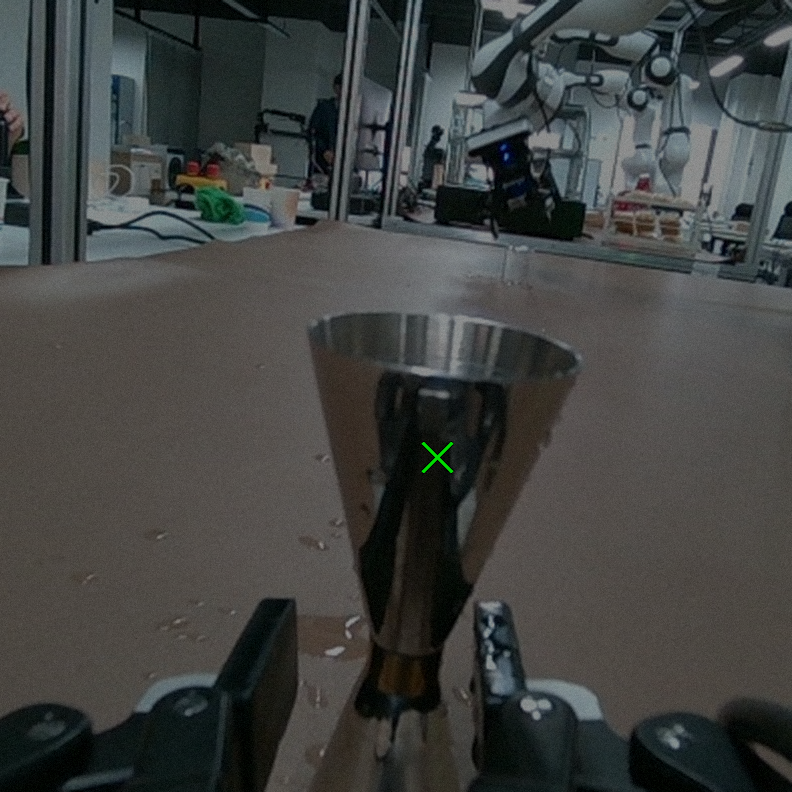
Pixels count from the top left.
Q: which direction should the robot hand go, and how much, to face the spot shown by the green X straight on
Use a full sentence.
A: To point right at the spot shown by the green X, I need to shift 0.011 m to the right and 0.055 m up.
